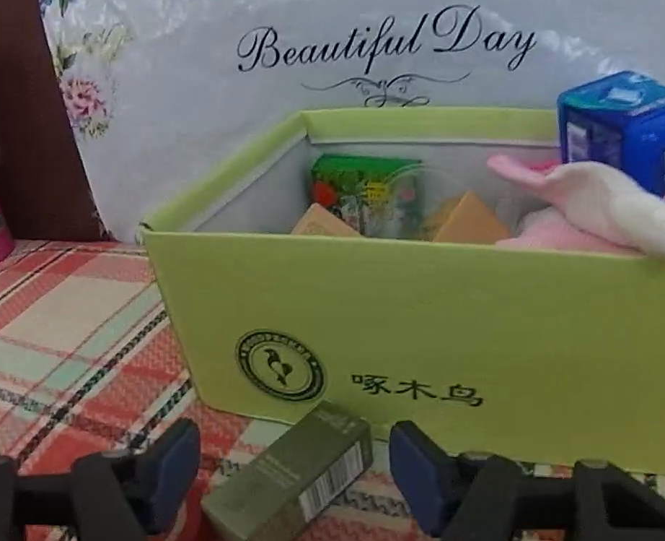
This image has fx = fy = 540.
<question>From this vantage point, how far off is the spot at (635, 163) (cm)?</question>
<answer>The depth is 18.1cm.</answer>
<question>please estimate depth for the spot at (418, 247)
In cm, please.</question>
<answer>Estimated at 14.5cm.</answer>
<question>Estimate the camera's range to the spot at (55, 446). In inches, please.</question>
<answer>Estimated at 8.2in.</answer>
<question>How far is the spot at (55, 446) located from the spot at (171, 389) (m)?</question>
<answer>approx 0.061m</answer>
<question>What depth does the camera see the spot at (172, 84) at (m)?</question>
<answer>About 0.324m.</answer>
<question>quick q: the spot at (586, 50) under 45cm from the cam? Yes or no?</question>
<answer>Yes.</answer>
